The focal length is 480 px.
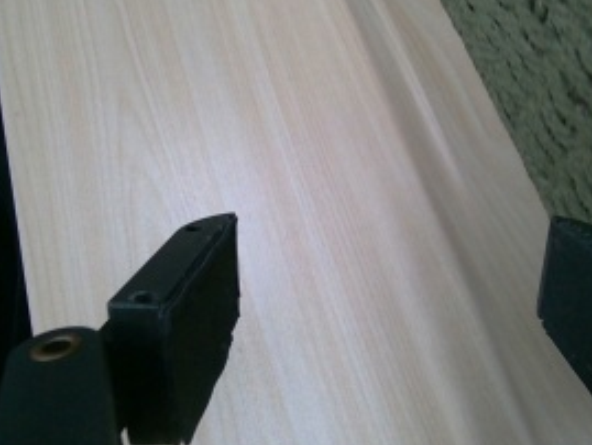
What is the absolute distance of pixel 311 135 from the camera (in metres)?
0.23

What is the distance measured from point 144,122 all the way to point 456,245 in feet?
0.55

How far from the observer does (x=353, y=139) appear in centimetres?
22.0

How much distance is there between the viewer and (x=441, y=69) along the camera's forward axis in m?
0.22

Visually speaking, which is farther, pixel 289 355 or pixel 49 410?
pixel 289 355

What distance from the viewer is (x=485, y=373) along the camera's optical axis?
0.18m

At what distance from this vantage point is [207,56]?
253 mm

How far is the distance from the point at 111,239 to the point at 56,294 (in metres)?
0.04

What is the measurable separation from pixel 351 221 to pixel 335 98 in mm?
62

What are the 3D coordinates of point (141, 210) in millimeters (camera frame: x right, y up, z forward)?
(-73, 6, 239)

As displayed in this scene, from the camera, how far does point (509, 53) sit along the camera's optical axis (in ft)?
0.57

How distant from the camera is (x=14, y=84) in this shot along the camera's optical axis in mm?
280

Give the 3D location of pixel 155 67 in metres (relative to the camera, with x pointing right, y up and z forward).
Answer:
(-0.074, 0.083, 0.259)

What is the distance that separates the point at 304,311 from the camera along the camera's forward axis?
207mm

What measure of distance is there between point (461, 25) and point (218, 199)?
139mm

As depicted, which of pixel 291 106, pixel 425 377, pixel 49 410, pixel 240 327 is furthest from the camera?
pixel 291 106

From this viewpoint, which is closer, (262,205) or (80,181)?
(262,205)

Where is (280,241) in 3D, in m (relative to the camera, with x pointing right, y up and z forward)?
(-0.006, -0.008, 0.217)

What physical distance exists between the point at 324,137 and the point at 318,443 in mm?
132

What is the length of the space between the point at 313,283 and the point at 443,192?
2.71 inches

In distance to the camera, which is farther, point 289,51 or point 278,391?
point 289,51

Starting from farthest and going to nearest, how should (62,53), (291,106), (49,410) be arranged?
(62,53), (291,106), (49,410)

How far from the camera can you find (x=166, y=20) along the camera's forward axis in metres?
0.27
